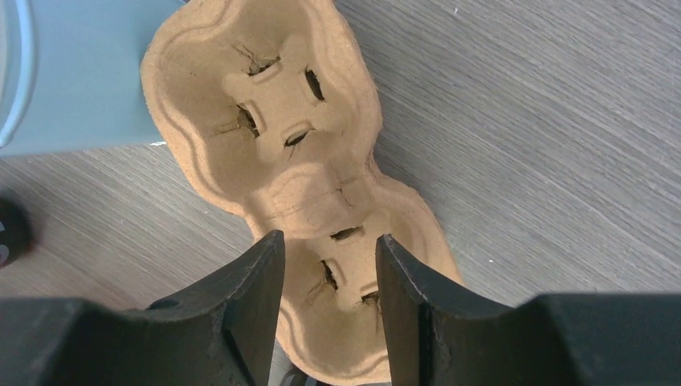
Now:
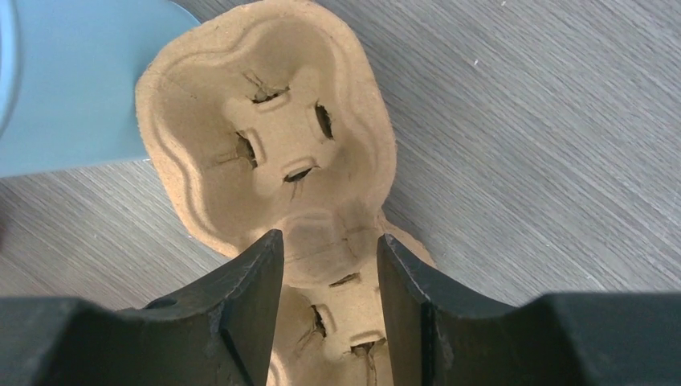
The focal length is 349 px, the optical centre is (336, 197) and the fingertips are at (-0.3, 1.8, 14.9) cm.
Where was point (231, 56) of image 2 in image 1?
[218, 29]
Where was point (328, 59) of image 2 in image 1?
[306, 20]
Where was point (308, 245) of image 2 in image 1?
[305, 196]
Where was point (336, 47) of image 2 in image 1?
[309, 6]
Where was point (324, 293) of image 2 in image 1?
[332, 247]
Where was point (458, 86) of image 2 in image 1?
[441, 36]
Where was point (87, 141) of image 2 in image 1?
[102, 118]
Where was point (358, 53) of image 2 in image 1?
[329, 9]
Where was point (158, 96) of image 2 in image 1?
[160, 74]
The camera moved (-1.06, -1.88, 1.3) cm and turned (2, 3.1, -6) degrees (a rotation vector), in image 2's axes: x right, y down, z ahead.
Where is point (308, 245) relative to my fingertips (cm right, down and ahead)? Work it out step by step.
In image 1: (305, 196)
Lens distortion: small
Without the rotation = (305, 196) rotated by (-2, -3.1, 6) degrees = (286, 204)
Shift in y = 204 - 245 = -41 px
Pixels from centre = 204 - 197 = 7 px
Depth = (focal length * move down - pixels from centre * move ahead) / shift = (349 * (-1.88) - 7 * 1.3) / (-41) = (-656.12 - 9.1) / (-41) = -665.22 / (-41) = 16.2 cm
Right of the camera = (x - centre x) * depth / focal length = (308 - 336) * 16.2 / 349 = -1.3 cm
Down from the camera = (y - centre y) * depth / focal length = (245 - 197) * 16.2 / 349 = 2.2 cm
Offset = (right, down, depth) - fingertips = (-1.3, 2.2, 16.2) - (-0.3, 1.8, 14.9) = (-1.0, 0.4, 1.3) cm
Between the fingers? maybe
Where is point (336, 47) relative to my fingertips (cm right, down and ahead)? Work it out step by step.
In image 1: (309, 6)
Lens distortion: small
Without the rotation = (309, 6) rotated by (-2, -3.1, 6) degrees = (310, 18)
Shift in y = 18 - 47 = -29 px
Pixels from centre = 18 - 197 = -179 px
Depth = (focal length * move down - pixels from centre * move ahead) / shift = (349 * (-1.88) - (-179) * 1.3) / (-29) = (-656.12 - (-232.7)) / (-29) = -423.42 / (-29) = 14.6 cm
Right of the camera = (x - centre x) * depth / focal length = (336 - 336) * 14.6 / 349 = 0.0 cm
Down from the camera = (y - centre y) * depth / focal length = (47 - 197) * 14.6 / 349 = -6.3 cm
Offset = (right, down, depth) - fingertips = (0.0, -6.3, 14.6) - (-0.3, 1.8, 14.9) = (0.3, -8.1, -0.3) cm
Between the fingers? no
